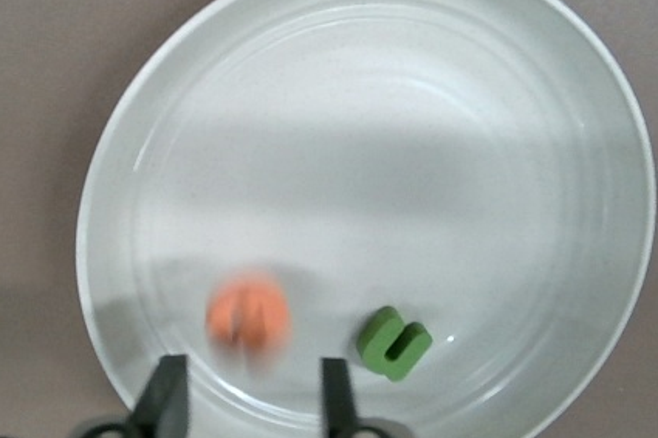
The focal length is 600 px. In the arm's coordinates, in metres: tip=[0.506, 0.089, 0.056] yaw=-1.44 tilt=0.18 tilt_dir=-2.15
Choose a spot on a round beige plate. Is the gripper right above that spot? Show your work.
Round beige plate: at (541, 96)
Going straight down, the gripper lands at: (244, 307)
Gap right in the picture ≈ 0.106 m
Gap up in the picture ≈ 0.074 m
Picture right, in the arm's axes = (cos(yaw), sin(yaw)) = (cos(-1.44), sin(-1.44)) = (0.130, -0.991)
Picture up, in the arm's axes = (-sin(yaw), cos(yaw)) = (0.991, 0.130)
Move = gap right × picture right + gap up × picture up = 0.106 × (0.130, -0.991) + 0.074 × (0.991, 0.130) = (0.087, -0.095) m
New position = tip + move = (0.506, 0.089) + (0.087, -0.095) = (0.593, -0.006) m
Distance to move = √(0.087² + (-0.095)²) = 0.129 m
Lined up (within 0.02 m)? 0.129 ≥ 0.02, so no
